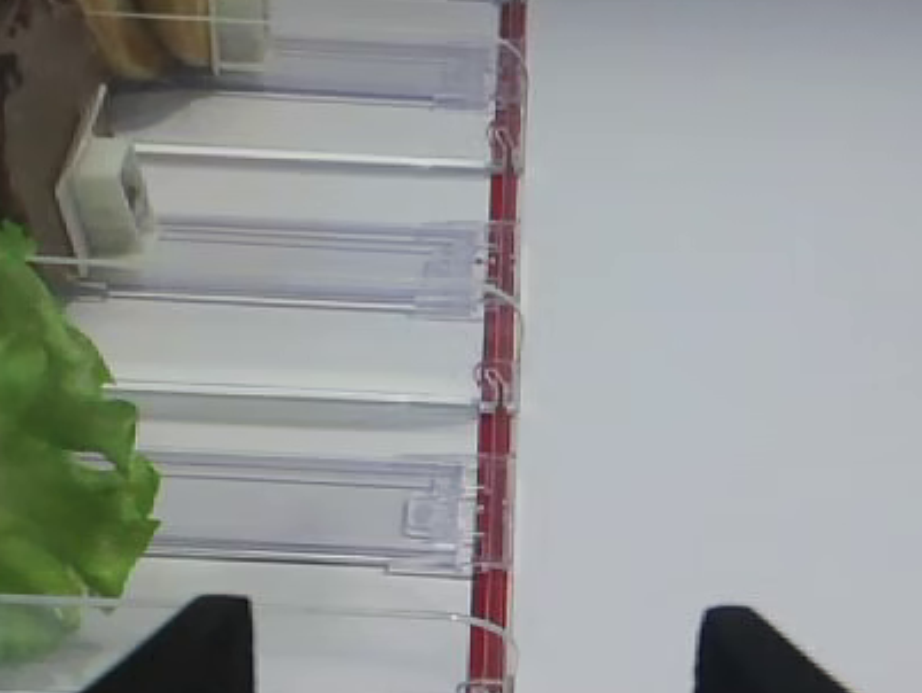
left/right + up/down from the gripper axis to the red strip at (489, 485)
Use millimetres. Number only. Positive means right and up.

(1, -76)

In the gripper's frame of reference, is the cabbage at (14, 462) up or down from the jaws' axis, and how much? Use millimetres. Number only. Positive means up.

-40

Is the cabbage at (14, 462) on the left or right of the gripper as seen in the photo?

left

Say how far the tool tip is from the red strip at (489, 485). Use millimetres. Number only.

224

